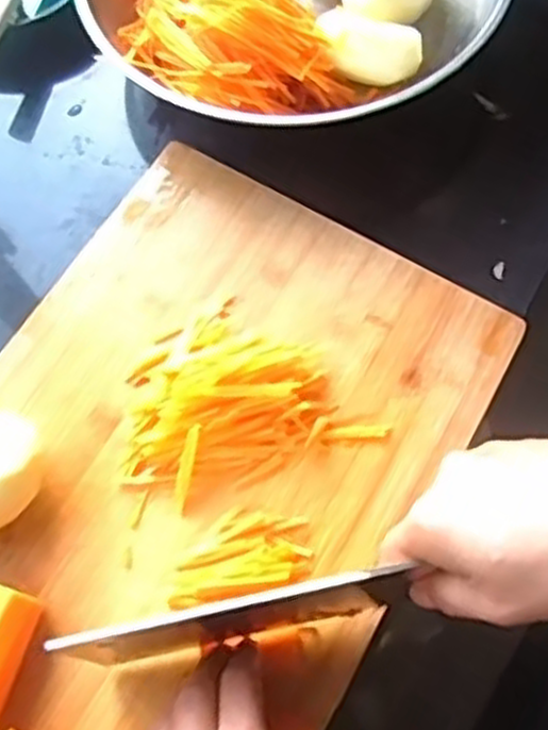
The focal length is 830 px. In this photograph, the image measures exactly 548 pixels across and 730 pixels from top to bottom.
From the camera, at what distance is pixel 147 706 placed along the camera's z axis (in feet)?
1.490

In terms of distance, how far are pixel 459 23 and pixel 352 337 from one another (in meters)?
0.269

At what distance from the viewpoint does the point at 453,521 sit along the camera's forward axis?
35.0 centimetres

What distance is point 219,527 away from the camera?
476 mm

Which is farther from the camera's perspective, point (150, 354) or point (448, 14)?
point (448, 14)

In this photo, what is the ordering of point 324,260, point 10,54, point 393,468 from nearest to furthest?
point 393,468 < point 324,260 < point 10,54

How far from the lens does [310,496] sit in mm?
484

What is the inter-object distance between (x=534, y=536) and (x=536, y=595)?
0.070ft

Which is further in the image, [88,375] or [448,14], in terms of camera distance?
[448,14]

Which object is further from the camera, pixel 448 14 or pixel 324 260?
pixel 448 14

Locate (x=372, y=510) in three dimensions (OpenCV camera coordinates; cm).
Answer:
(5.6, 8.0, 48.1)

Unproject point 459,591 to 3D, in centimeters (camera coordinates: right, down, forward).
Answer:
(7.8, 9.3, 36.0)

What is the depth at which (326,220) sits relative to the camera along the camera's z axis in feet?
1.767

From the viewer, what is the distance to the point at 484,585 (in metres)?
0.344

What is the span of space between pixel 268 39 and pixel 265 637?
36.3 centimetres

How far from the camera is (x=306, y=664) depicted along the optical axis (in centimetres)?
45.0

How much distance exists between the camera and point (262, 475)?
48.6cm

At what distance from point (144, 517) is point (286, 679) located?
0.375ft

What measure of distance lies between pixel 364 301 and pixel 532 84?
0.715 feet

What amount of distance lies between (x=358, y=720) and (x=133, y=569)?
2.093 ft

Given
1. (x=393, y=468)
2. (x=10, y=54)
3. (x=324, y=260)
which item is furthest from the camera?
(x=10, y=54)

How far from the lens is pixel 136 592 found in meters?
0.475

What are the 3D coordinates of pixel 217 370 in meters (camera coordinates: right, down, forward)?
(-0.031, 0.002, 0.478)
